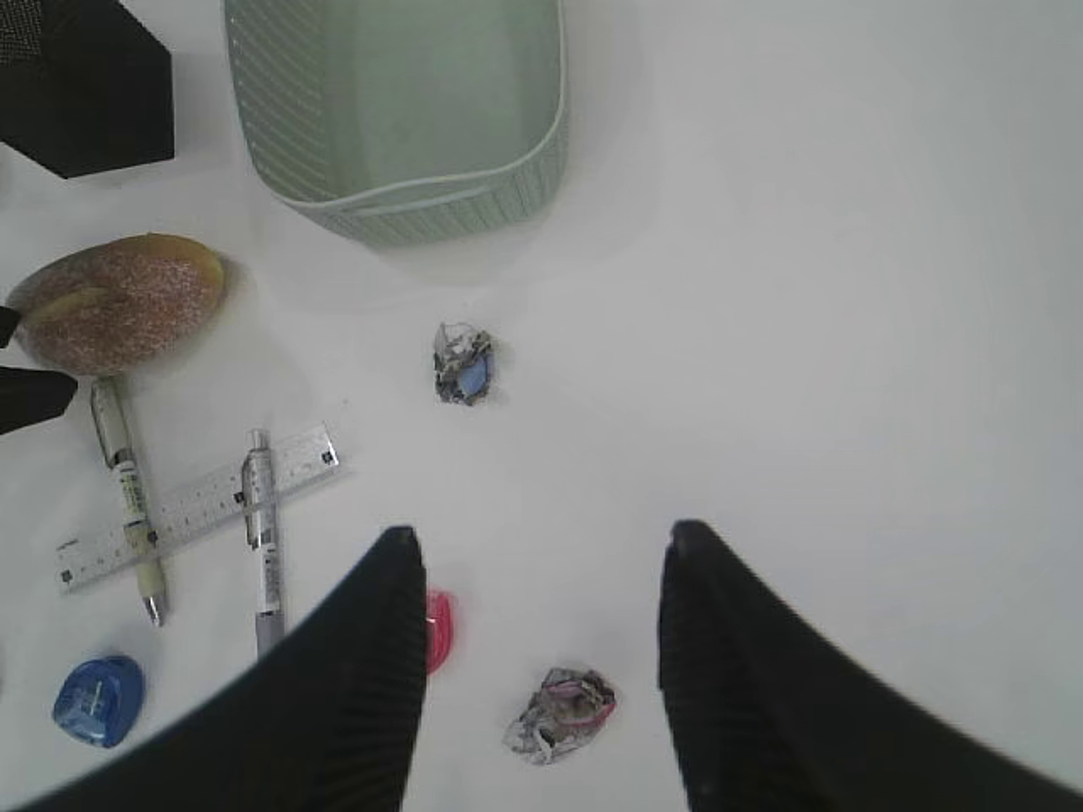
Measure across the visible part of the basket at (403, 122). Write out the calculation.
Real size ≈ 15.3 cm
Edge pixels: (242, 123), (566, 123)
Size in the image = 566 − 242 = 324 px
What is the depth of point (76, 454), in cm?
46.2
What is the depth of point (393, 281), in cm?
45.8
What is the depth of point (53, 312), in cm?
42.5
